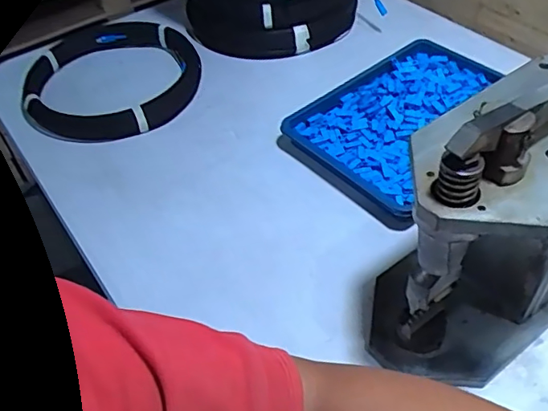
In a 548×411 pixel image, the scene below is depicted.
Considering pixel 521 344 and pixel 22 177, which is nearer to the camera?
pixel 521 344

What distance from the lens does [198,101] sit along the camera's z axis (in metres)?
0.84

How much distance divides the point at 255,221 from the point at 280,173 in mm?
90

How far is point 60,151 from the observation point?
785mm

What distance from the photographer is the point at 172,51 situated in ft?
3.01

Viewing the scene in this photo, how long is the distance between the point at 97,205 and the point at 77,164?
0.266ft

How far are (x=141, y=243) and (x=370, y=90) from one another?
39.9 cm

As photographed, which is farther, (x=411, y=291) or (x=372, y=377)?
(x=411, y=291)

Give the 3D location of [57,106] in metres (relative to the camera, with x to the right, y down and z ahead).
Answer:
(-0.315, -0.144, 0.778)

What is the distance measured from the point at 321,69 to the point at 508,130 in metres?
0.59

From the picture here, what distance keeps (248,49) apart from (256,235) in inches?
14.89

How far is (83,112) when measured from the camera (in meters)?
0.77

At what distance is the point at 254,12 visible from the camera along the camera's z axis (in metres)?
0.87

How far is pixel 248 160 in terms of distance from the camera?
759 mm

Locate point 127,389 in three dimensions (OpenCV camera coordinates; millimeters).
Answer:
(-73, 92, 266)

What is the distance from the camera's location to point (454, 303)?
0.56m

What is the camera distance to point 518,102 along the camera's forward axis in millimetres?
383

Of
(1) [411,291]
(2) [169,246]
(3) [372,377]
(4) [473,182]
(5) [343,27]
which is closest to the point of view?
(3) [372,377]

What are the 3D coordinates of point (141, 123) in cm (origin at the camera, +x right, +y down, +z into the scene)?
(-19.2, -11.9, 77.6)

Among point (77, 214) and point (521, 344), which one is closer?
point (521, 344)

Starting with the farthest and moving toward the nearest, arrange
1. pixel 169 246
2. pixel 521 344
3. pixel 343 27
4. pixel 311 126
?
pixel 343 27
pixel 311 126
pixel 169 246
pixel 521 344

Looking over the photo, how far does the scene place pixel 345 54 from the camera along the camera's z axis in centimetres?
94.1

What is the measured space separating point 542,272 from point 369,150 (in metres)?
0.30
